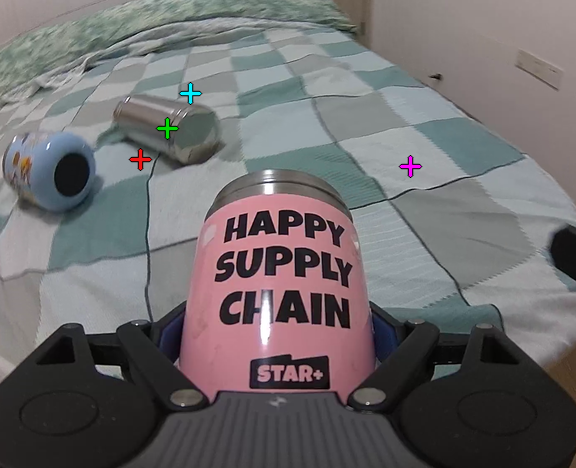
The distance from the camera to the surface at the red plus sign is 0.309m.
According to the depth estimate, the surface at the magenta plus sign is 0.278m from the camera.
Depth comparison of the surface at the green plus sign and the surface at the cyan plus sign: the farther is the surface at the cyan plus sign.
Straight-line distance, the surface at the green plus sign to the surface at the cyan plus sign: 0.208m.
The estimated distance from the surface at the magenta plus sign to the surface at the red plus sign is 0.279m.
